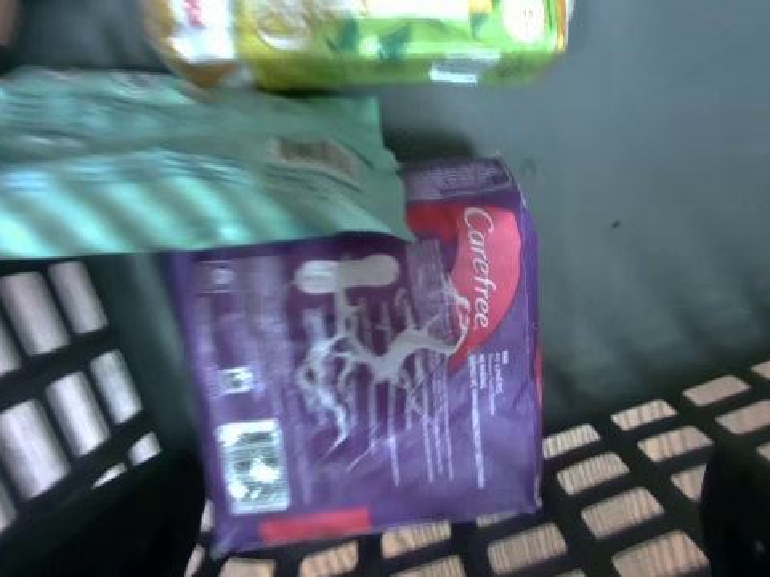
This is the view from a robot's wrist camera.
Q: If the image is turned a quarter turn counterclockwise, does the purple pack end up lower or higher than the pale green printed packet at 98,165?
A: higher
Q: If this camera image were flipped horizontally once, which side of the pale green printed packet at 98,165 would the purple pack be on: left or right?
A: left
Q: Would turning the camera right reduce the error in centring the grey gridded basket at 725,145?
A: yes
Q: Should the camera pan right to bring the grey gridded basket at 725,145 to the centre of the shot?
A: yes
